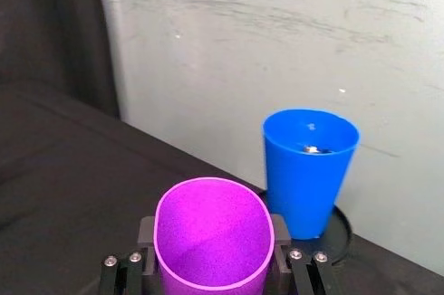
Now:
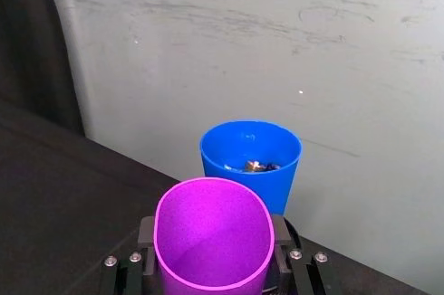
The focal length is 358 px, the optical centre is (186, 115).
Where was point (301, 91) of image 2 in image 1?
[342, 90]
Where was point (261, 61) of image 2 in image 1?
[303, 59]
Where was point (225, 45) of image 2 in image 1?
[267, 42]
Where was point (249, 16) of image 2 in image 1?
[294, 14]
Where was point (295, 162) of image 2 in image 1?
[352, 149]
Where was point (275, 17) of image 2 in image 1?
[320, 16]
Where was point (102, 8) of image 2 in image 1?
[146, 3]
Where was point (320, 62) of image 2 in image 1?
[363, 62]
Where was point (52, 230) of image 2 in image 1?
[103, 206]
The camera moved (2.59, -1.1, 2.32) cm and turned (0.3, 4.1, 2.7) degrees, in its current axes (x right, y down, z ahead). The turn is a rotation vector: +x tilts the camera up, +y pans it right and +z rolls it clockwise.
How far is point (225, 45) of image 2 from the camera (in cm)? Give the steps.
Same point in image 1: (267, 42)
Lens distortion: small
Corrected for the turn = (267, 42) rotated by (-0.3, -4.1, -2.7) degrees = (237, 42)
Disparity in x = 237 - 225 = 12 px
Pixels from centre = 237 - 186 = 51 px
Depth = (focal length * move right - pixels from centre * move ahead) / disparity = (358 * 2.59 - 51 * 2.32) / 12 = (927.22 - 118.32) / 12 = 808.9 / 12 = 67.4 cm
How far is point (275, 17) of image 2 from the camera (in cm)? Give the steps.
Same point in image 1: (320, 16)
Lens distortion: small
Corrected for the turn = (320, 16) rotated by (-0.3, -4.1, -2.7) degrees = (287, 15)
Disparity in x = 287 - 275 = 12 px
Pixels from centre = 287 - 186 = 101 px
Depth = (focal length * move right - pixels from centre * move ahead) / disparity = (358 * 2.59 - 101 * 2.32) / 12 = (927.22 - 234.32) / 12 = 692.9 / 12 = 57.7 cm
